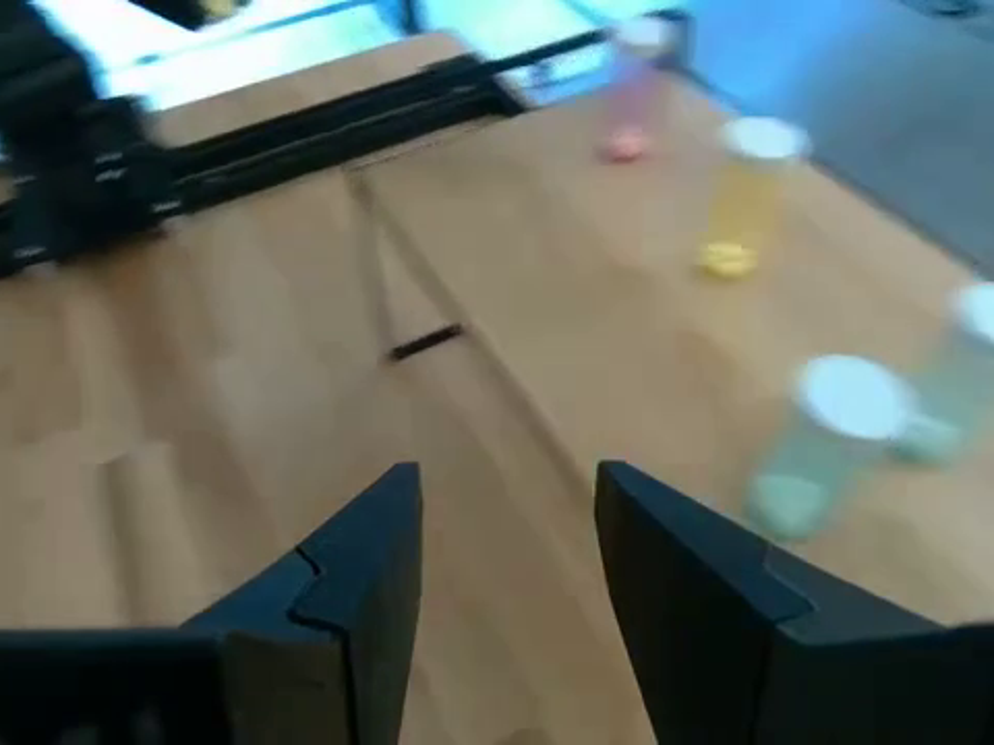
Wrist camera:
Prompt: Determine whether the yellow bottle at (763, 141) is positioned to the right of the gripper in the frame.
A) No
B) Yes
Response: B

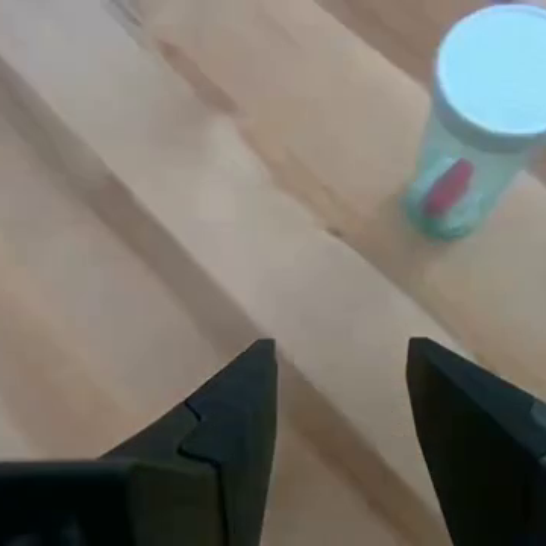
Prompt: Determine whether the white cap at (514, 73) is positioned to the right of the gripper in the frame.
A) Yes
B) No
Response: A

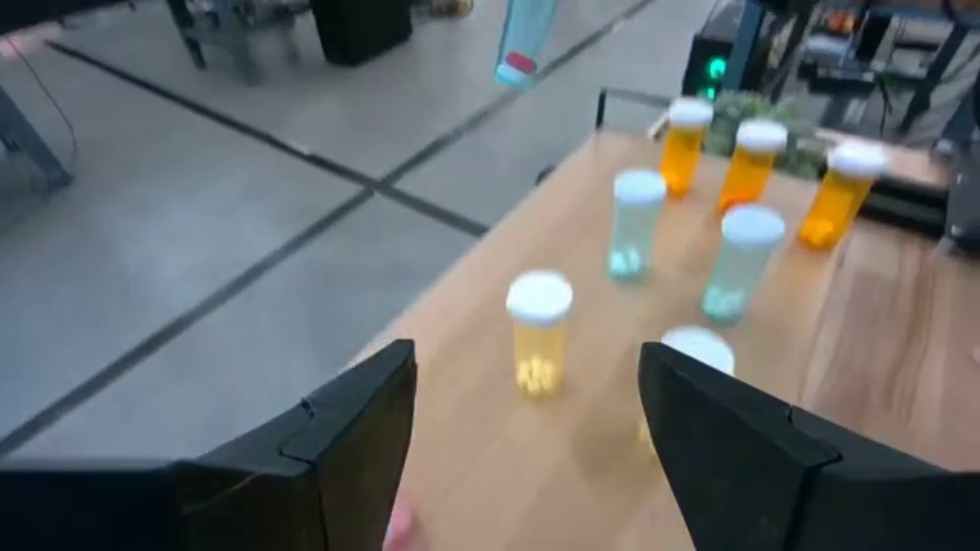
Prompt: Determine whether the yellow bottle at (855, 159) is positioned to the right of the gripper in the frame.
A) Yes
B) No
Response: A

